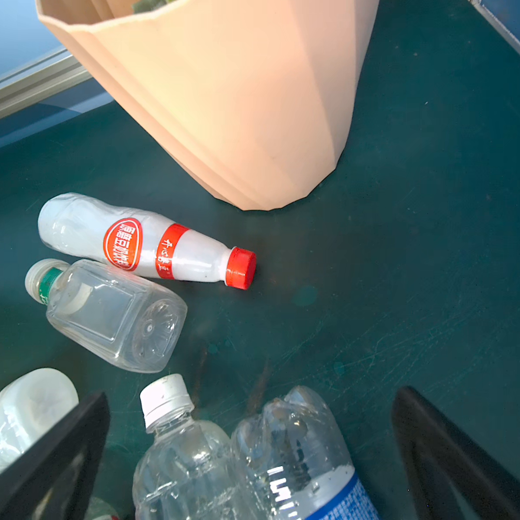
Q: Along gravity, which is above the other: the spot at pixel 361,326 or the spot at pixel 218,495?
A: The spot at pixel 218,495
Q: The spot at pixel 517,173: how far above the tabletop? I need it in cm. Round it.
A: ~0 cm
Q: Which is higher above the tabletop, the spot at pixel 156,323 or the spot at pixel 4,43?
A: The spot at pixel 4,43
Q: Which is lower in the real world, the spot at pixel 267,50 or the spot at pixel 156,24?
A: The spot at pixel 267,50
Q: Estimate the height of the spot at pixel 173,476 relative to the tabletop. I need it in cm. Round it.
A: ~6 cm
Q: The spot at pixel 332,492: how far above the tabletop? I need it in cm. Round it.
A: ~5 cm
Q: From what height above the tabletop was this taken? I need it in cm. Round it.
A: ~23 cm
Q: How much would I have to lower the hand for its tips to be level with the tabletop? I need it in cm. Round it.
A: ~13 cm
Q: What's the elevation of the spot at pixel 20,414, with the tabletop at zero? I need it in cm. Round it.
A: ~6 cm
